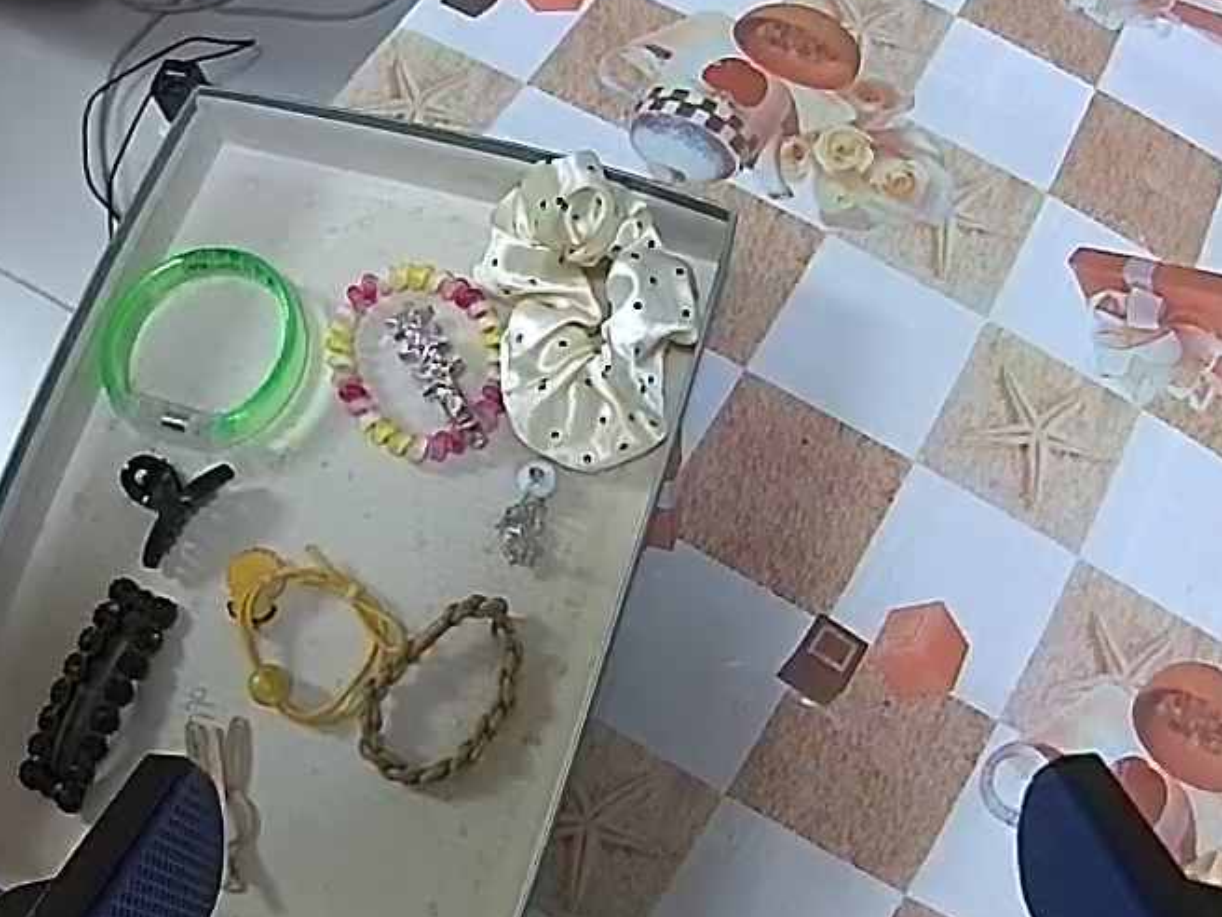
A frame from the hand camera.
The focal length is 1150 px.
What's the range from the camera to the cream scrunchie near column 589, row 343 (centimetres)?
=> Close to 38.1 centimetres.
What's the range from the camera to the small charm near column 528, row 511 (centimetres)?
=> Close to 37.7 centimetres.
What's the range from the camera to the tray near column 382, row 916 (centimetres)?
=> Close to 33.5 centimetres.
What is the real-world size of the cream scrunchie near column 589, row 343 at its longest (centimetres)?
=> It comes to about 9.8 centimetres.
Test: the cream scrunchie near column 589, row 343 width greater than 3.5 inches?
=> no
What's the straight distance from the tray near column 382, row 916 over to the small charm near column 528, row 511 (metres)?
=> Straight line: 0.140 metres.
